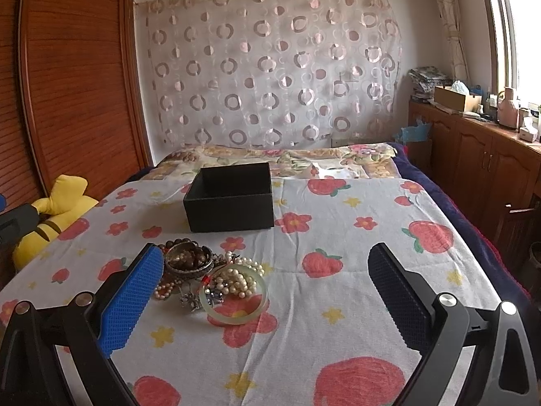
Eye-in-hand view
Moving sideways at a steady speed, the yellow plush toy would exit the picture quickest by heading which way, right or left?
Left
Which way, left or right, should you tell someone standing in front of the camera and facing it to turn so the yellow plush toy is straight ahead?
Right
